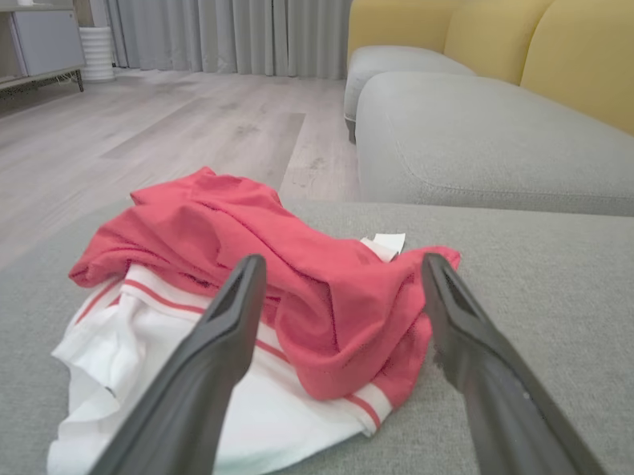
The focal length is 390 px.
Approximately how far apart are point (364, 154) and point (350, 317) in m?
0.874

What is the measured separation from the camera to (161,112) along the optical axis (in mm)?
2216

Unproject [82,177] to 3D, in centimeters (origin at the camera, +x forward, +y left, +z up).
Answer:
(140.2, 81.5, 21.0)

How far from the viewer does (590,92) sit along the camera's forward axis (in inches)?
39.83

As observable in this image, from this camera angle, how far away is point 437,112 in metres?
0.802

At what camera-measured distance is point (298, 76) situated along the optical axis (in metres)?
3.500

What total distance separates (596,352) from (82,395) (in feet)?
0.859

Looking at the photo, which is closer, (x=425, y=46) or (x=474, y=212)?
(x=474, y=212)

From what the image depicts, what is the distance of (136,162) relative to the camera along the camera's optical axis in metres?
1.540

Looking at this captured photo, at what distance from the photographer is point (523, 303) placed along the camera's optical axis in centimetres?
24.2

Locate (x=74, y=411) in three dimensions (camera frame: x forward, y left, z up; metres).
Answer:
(0.181, 0.110, -0.079)

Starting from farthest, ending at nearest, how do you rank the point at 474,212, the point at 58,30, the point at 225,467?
the point at 58,30 → the point at 474,212 → the point at 225,467

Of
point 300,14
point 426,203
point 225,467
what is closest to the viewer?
point 225,467

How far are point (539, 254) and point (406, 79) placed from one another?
103.4cm

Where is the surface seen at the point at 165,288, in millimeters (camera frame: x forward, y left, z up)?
(213, 80, -27)

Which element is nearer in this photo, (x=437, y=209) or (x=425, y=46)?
(x=437, y=209)

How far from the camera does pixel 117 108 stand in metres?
2.271

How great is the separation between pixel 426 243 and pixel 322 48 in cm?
351.0

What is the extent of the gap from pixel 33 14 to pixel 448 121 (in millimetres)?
2428

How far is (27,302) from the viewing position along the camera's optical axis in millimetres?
271

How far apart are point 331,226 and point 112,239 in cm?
17.4

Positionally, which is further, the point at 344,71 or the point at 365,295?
the point at 344,71

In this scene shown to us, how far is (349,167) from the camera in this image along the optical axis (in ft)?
5.056
